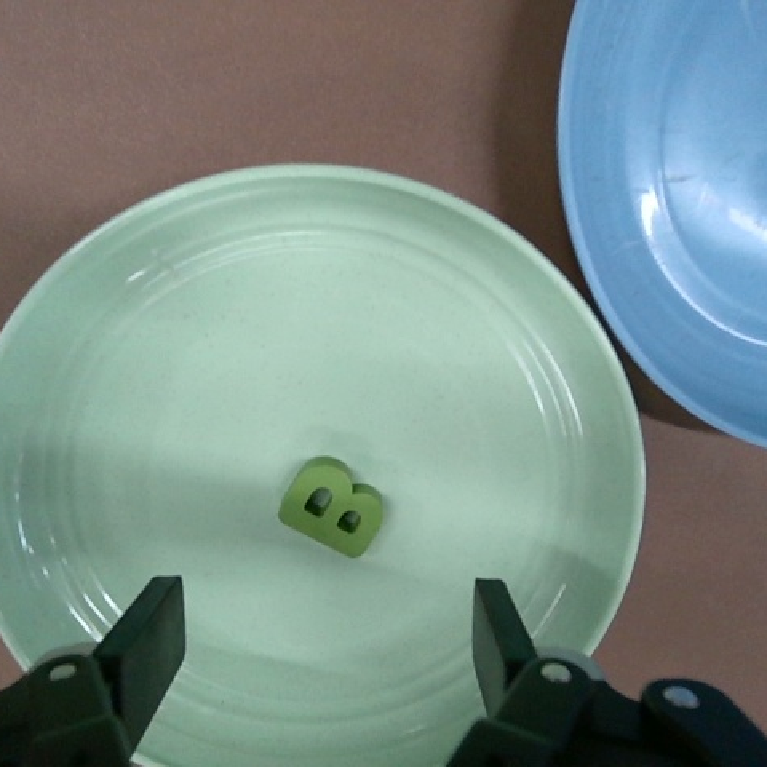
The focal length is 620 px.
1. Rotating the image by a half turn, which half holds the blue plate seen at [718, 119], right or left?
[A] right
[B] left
[B] left
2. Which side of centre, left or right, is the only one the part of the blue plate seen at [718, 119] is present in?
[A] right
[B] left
[A] right
